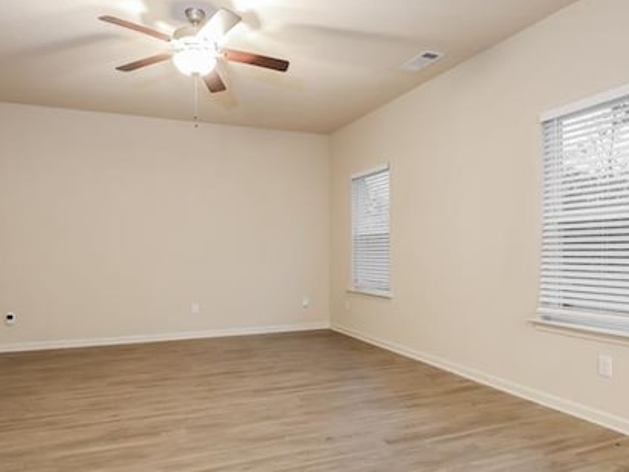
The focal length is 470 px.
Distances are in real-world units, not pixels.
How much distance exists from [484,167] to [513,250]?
2.47ft

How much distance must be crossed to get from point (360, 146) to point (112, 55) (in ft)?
9.95

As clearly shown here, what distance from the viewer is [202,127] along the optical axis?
6111 millimetres

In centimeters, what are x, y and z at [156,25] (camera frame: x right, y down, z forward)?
(-115, -154, 345)

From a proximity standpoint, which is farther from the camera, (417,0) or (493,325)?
(493,325)

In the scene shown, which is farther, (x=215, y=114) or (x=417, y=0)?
(x=215, y=114)

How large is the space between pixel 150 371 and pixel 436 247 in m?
2.95

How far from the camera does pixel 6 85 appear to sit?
15.3 feet

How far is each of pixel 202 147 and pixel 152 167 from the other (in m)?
0.69

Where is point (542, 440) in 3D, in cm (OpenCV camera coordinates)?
(132, 118, 266)

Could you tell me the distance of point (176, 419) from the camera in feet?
10.1

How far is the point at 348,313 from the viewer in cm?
621

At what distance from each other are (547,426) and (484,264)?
139 cm

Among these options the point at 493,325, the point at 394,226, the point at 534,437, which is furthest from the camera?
the point at 394,226

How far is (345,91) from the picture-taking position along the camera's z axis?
192 inches

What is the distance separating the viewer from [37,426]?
295 centimetres

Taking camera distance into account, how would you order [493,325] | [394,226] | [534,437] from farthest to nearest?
[394,226], [493,325], [534,437]

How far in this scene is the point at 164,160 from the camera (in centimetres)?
592

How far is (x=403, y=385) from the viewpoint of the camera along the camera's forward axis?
12.5 feet

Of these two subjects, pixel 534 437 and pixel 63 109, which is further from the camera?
pixel 63 109

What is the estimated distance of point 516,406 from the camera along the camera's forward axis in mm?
3246

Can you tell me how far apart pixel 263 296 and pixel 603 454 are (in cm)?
449

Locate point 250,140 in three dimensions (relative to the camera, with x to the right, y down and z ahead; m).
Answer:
(-0.87, -1.29, 6.34)
